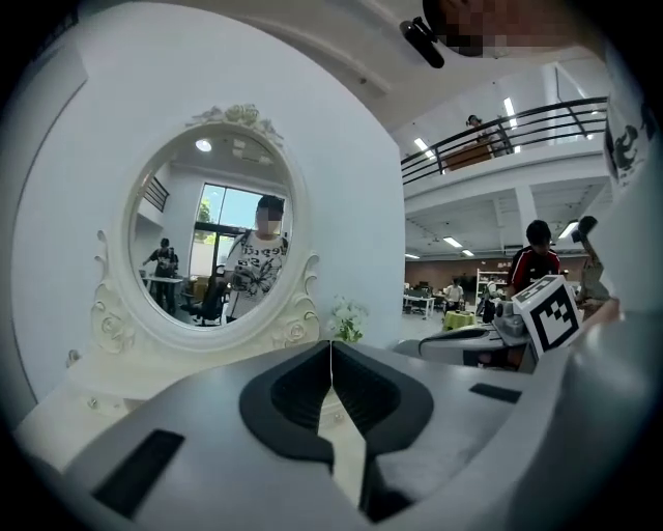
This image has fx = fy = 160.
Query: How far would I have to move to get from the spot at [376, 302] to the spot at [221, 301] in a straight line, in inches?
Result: Around 23.7 in.
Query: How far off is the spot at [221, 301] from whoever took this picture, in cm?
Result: Around 36.2 cm.
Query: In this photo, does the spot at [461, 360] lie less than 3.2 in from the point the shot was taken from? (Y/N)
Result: N.
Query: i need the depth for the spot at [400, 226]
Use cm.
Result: Around 84.8 cm.
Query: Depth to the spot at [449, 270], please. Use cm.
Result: Around 509.9 cm.
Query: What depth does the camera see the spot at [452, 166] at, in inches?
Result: Around 91.5 in.
